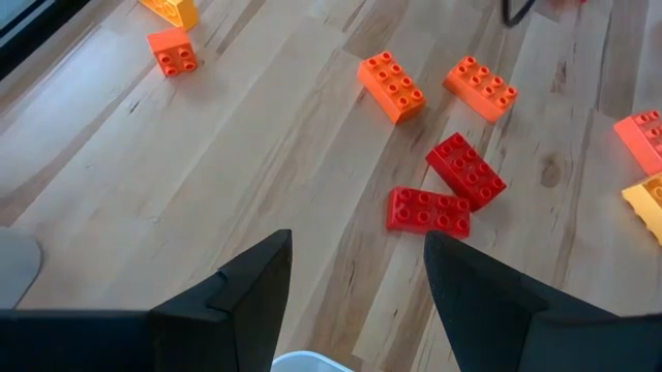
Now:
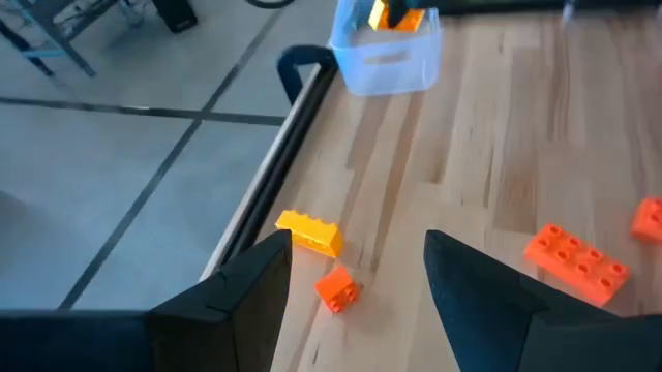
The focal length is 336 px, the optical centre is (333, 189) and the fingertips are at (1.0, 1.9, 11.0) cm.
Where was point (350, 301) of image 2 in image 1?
[185, 69]
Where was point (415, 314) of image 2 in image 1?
[243, 95]
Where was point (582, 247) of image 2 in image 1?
[401, 73]
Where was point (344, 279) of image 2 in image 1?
[180, 38]
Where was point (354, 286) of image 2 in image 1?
[191, 53]
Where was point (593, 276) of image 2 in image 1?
[396, 95]
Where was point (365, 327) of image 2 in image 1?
[194, 96]
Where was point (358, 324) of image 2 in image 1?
[187, 93]
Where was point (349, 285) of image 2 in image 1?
[183, 45]
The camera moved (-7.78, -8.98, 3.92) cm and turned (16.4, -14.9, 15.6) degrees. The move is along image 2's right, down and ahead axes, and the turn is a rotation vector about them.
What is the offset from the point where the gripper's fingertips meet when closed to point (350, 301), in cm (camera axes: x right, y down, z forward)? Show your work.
In image 1: (185, 69)
Lens distortion: small
Corrected for the turn = (185, 69) rotated by (-16.4, 14.9, -15.6) degrees = (273, 202)
Parallax in y = 202 - 301 = -99 px
Pixels from centre = 202 - 189 = 13 px
Depth = (focal length × move down - pixels from centre × move ahead) / parallax = (336 × (-8.98) - 13 × 3.92) / (-99) = (-3017.28 - 50.96) / (-99) = -3068.24 / (-99) = 31.0 cm
Right of the camera ≈ 1.6 cm
Down from the camera ≈ 10.5 cm
From the fingertips = (right, down, depth) - fingertips = (1.6, 10.5, 31.0) - (1.0, 1.9, 11.0) = (0.6, 8.6, 20.0) cm
Would the fingertips close on that exact spot? no
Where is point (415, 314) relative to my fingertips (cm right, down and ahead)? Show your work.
In image 1: (243, 95)
Lens distortion: small
Corrected for the turn = (243, 95) rotated by (-16.4, 14.9, -15.6) degrees = (326, 209)
Parallax in y = 209 - 314 = -105 px
Pixels from centre = 209 - 189 = 20 px
Depth = (focal length × move down - pixels from centre × move ahead) / parallax = (336 × (-8.98) - 20 × 3.92) / (-105) = (-3017.28 - 78.4) / (-105) = -3095.68 / (-105) = 29.5 cm
Right of the camera = (x - centre x) × depth / focal length = (415 - 333) × 29.5 / 336 = 7.2 cm
Down from the camera = (y - centre y) × depth / focal length = (314 - 189) × 29.5 / 336 = 11.0 cm
From the fingertips = (right, down, depth) - fingertips = (7.2, 11.0, 29.5) - (1.0, 1.9, 11.0) = (6.2, 9.1, 18.5) cm
Would the fingertips close on that exact spot? no
